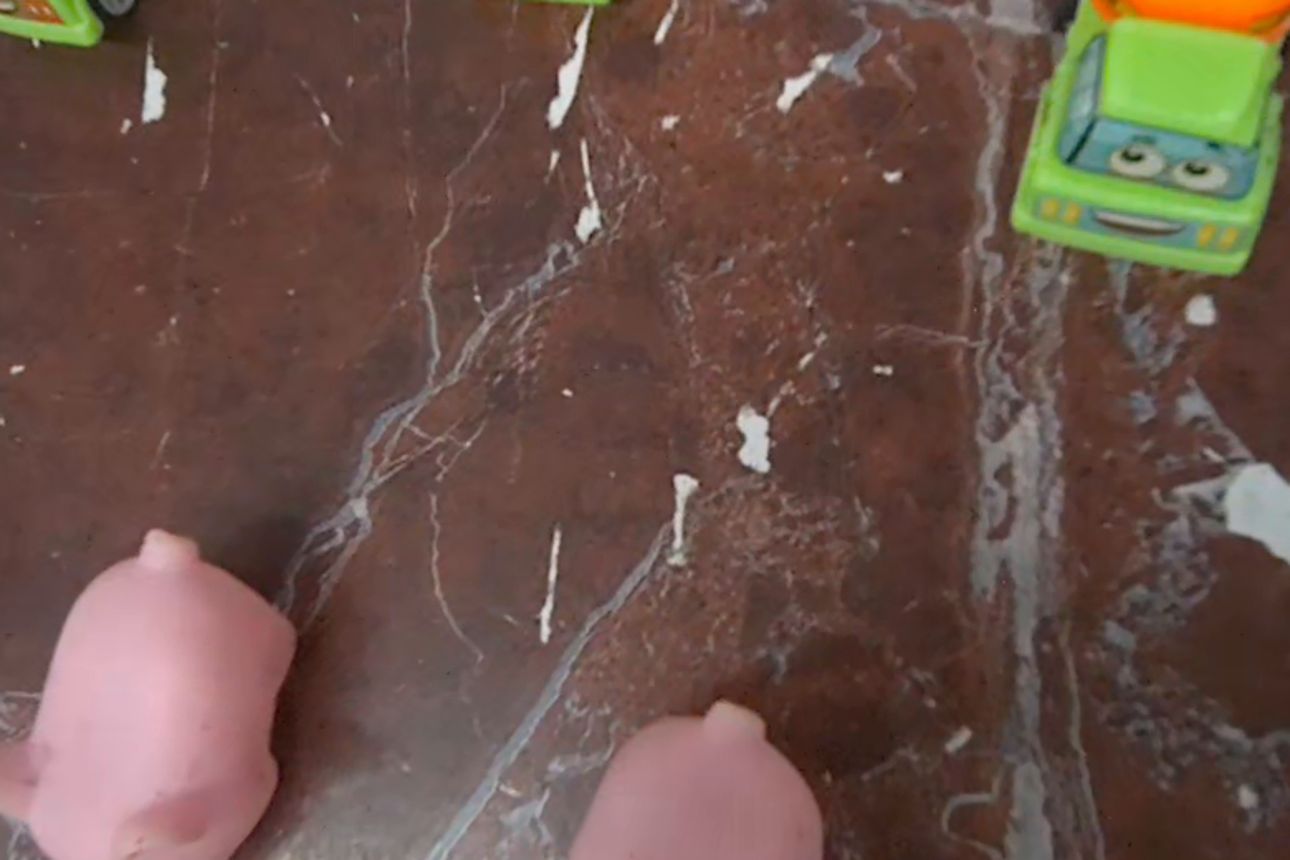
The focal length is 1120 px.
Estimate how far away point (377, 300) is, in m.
0.177
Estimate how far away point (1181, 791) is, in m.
0.144
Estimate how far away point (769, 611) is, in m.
0.157
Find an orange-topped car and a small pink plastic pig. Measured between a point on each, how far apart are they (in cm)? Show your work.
Orange-topped car: at (1153, 143), depth ≈ 12.9 cm
Small pink plastic pig: at (139, 783), depth ≈ 14.7 cm
Offset in the image plane ≈ 14.6 cm
Depth offset = 14.7 - 12.9 = 1.8 cm
Total distance = sqrt(offset in the image plane^2 + depth offset^2) = sqrt(14.6^2 + 1.8^2) = 14.7 cm
